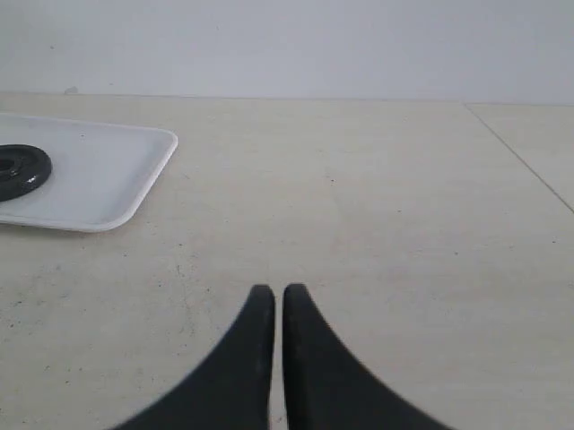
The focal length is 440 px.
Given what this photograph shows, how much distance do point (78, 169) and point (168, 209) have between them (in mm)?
125

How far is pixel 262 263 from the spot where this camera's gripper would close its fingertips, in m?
0.252

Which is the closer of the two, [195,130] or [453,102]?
[195,130]

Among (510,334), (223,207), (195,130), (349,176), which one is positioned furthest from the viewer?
(195,130)

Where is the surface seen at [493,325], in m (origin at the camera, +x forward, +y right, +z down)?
(0.330, 0.154, 0.096)

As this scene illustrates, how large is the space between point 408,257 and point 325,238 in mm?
74

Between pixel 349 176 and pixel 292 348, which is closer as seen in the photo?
pixel 292 348

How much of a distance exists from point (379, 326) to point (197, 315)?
133mm

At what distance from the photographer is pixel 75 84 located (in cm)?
63.6

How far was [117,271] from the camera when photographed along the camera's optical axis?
354mm

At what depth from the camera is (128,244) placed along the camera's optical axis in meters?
0.381

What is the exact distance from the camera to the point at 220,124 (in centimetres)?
58.6

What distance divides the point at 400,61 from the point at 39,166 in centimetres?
49.0

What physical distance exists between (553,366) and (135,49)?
58.8 cm

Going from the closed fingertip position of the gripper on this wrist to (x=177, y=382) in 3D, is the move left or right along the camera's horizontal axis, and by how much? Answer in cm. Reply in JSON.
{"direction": "left", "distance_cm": 6.7}

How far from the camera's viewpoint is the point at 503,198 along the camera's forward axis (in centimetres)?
47.4

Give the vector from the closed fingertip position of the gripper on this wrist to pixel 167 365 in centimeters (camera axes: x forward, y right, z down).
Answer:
(16.8, -7.6, 7.7)

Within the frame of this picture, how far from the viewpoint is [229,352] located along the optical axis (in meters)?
0.082

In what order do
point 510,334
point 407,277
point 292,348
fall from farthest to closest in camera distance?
point 407,277
point 510,334
point 292,348

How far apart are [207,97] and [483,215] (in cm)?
41.5

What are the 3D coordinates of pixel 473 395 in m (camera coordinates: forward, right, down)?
(0.282, 0.119, 0.126)

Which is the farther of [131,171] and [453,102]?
[453,102]

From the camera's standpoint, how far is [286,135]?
57.0 centimetres

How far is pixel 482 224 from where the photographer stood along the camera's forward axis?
0.434 m

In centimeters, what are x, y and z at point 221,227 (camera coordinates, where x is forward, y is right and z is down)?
(40.7, -5.9, 2.9)

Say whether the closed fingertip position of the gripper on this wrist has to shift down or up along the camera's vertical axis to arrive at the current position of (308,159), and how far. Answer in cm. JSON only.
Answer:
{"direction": "up", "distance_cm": 7.6}

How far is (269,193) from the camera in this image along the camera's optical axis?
1.502 ft
